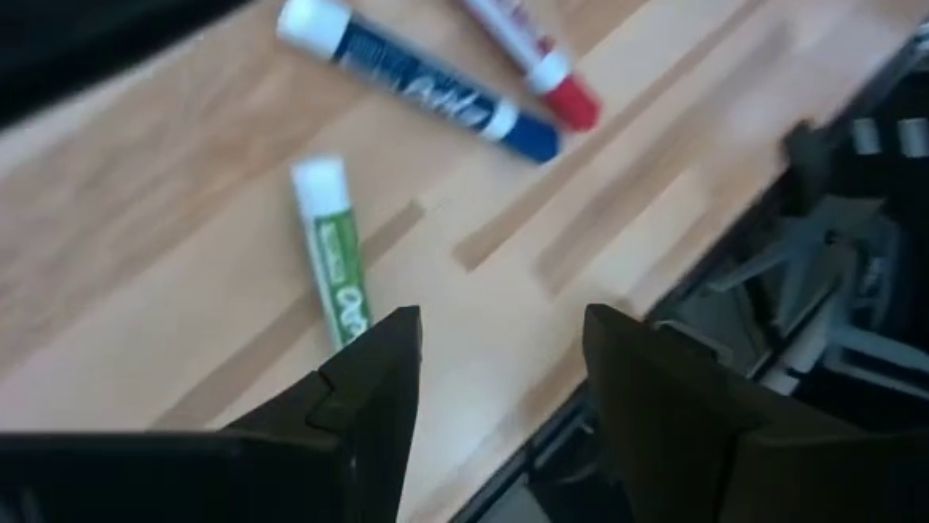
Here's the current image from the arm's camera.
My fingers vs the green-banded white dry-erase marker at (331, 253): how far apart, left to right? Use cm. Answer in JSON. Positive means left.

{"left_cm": 5.7}

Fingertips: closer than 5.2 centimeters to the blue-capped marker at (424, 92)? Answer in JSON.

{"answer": false}

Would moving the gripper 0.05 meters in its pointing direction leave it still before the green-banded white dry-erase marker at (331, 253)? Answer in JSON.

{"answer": true}

